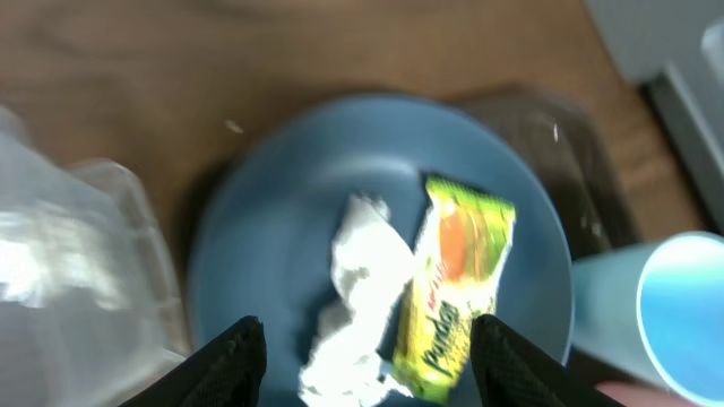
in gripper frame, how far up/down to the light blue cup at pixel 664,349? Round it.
The gripper should go 8 cm down.

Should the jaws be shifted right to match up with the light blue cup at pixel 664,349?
yes

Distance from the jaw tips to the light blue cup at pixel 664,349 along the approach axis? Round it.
Close to 7 cm.

